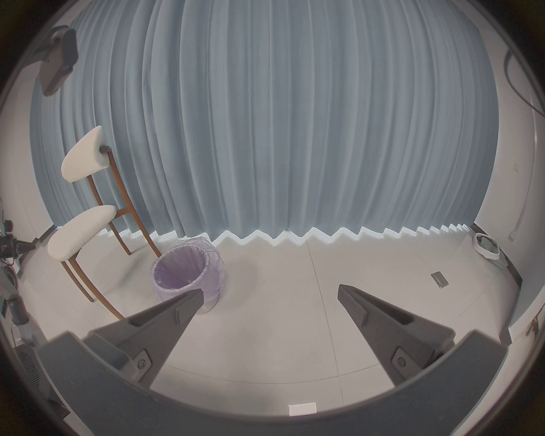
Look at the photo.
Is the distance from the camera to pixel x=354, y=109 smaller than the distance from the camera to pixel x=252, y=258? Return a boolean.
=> True
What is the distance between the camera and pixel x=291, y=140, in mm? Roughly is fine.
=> Approx. 651 mm.
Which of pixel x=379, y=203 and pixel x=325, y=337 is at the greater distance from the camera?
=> Pixel x=379, y=203.
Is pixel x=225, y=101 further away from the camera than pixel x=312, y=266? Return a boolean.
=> False
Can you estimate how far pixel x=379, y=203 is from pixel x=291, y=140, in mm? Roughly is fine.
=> Approx. 627 mm.
